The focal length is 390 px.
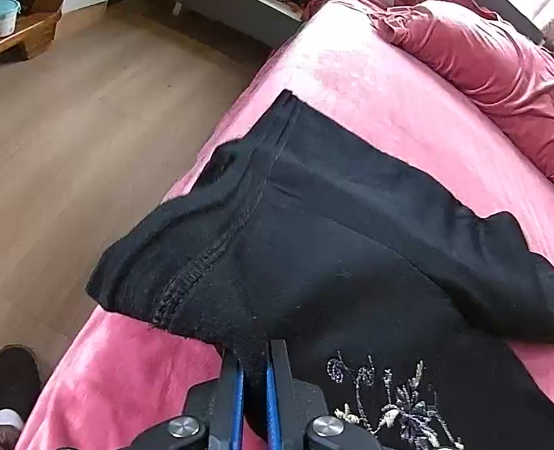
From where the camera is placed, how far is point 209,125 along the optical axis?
1083 mm

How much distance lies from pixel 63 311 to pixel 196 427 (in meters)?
0.641

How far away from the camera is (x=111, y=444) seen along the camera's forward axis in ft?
0.520

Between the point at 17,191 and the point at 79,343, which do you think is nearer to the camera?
the point at 79,343

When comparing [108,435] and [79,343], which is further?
[79,343]

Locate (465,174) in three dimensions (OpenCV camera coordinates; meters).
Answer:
(0.301, -0.083, 0.561)

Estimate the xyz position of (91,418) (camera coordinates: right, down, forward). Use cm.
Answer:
(-9.5, 10.0, 16.4)

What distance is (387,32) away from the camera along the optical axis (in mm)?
919

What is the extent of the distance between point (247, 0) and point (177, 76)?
1.438 ft

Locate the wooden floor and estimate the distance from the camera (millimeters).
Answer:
(74, 109), 878 millimeters

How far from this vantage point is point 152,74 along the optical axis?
3.672 ft

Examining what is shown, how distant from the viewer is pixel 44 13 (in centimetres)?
85.0

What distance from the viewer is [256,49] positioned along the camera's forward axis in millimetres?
1537

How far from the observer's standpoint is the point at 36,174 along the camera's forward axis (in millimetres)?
716

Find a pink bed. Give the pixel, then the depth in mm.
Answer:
(149,392), 186 mm

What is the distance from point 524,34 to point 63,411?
6.363 feet

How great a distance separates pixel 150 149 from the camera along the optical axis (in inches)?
36.24

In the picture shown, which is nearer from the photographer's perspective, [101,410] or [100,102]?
[101,410]

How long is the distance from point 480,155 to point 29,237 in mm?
894
